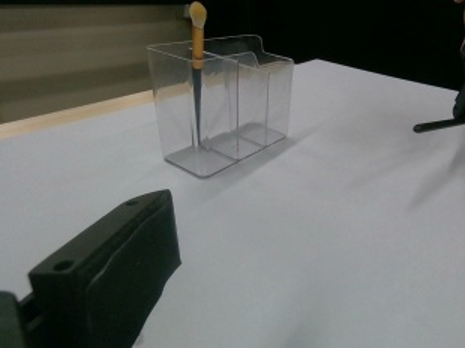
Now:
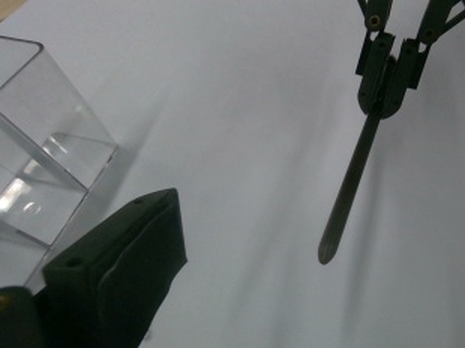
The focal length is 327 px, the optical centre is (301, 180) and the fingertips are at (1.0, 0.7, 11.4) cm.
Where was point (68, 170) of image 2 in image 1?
[254, 138]
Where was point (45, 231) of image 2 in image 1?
[235, 155]
